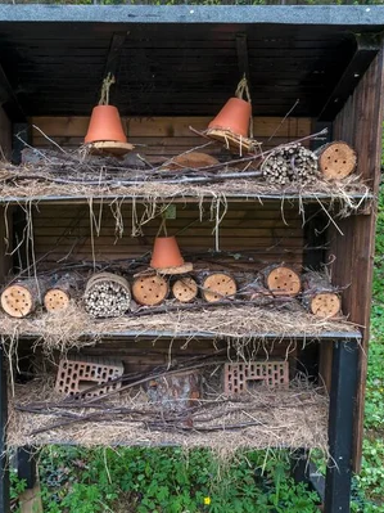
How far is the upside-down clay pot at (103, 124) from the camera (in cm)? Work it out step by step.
Opposite edges: (84, 139), (127, 138)
Real size ≈ 24.8 cm
Size in pixels = sqrt((127 - 84)^2 + (139 - 138)^2) = 43 px
Focal length ≈ 420 px
Distance from the camera = focal length * real size / size in pixels = 420 * 24.8 / 43 = 242.2 cm
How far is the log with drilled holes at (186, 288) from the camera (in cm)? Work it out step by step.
Opposite edges: (171, 289), (198, 289)
Real size ≈ 16.7 cm
Size in pixels = 198 - 171 = 27 px
Distance from the camera = focal length * real size / size in pixels = 420 * 16.7 / 27 = 259.8 cm
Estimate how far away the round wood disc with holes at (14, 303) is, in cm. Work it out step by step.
Opposite edges: (17, 283), (17, 318)
Real size ≈ 19.5 cm
Size in pixels = 318 - 283 = 35 px
Distance from the camera = focal length * real size / size in pixels = 420 * 19.5 / 35 = 234.0 cm
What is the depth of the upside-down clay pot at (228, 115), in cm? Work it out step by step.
Opposite edges: (207, 126), (249, 135)
Real size ≈ 24.6 cm
Size in pixels = sqrt((249 - 207)^2 + (135 - 126)^2) = 43 px
Distance from the camera = focal length * real size / size in pixels = 420 * 24.6 / 43 = 240.3 cm
